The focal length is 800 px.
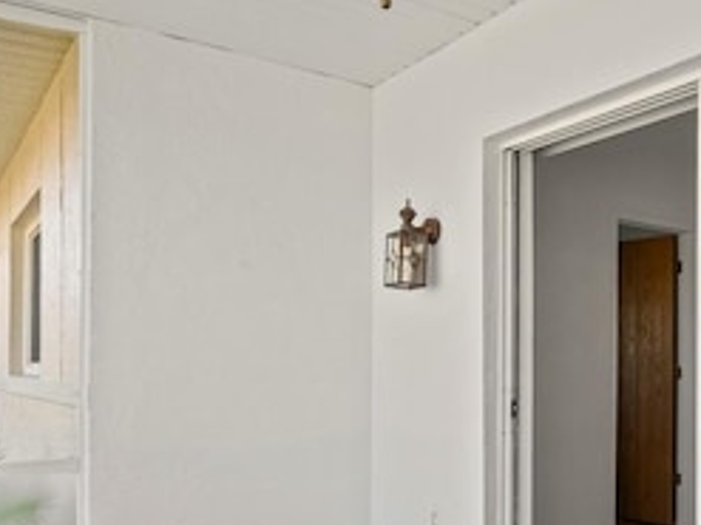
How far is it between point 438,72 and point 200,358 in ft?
5.26

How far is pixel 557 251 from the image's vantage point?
484 centimetres

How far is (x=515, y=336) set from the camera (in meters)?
3.21

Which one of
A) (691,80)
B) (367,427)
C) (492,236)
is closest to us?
(691,80)

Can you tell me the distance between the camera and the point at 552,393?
4754 mm

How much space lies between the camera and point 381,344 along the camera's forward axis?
3.78 meters

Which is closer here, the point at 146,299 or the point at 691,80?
the point at 691,80

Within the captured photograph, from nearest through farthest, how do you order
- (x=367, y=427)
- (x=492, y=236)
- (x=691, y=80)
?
(x=691, y=80) < (x=492, y=236) < (x=367, y=427)

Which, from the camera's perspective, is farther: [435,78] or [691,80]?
[435,78]

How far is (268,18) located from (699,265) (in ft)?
6.31

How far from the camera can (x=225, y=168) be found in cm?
361

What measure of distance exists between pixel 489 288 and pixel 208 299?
1.21m

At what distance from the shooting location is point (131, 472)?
3.28 meters

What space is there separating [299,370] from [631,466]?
3.03 meters

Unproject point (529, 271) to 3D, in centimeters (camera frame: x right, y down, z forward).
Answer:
(76, 4, 326)

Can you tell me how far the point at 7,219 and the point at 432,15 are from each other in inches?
77.6

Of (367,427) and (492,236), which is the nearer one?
(492,236)

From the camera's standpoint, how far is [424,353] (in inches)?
137

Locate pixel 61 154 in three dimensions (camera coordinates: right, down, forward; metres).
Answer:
(-1.17, -0.42, 3.59)

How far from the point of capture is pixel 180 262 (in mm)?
3471

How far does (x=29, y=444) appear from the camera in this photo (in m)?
3.29

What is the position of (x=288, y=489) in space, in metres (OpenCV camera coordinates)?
(-0.27, 1.04, 3.58)

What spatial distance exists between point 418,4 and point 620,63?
866 mm
